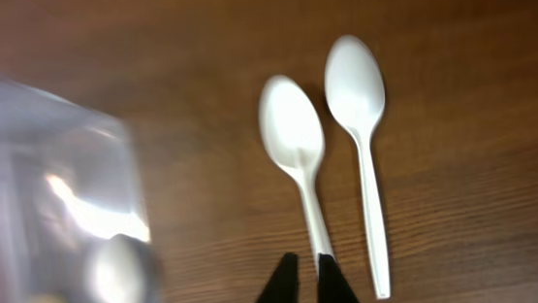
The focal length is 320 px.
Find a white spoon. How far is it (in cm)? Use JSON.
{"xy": [354, 84], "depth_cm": 19.6}
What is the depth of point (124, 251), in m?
0.21
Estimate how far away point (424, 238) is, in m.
0.20
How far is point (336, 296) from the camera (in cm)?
6.6
